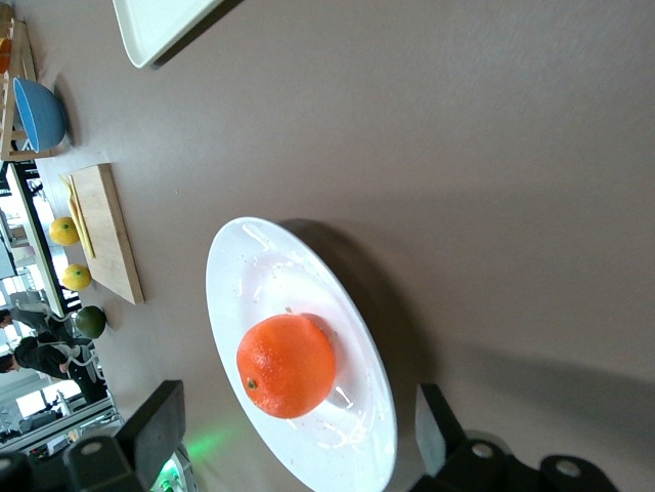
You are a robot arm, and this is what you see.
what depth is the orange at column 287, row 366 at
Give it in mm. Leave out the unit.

267

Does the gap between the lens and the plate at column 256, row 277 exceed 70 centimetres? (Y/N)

N.

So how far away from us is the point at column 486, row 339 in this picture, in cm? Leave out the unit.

20.5

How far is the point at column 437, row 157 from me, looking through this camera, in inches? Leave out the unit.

7.8

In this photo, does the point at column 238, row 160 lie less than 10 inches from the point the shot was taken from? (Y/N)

N.

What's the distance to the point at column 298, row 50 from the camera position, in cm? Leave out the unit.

25.1

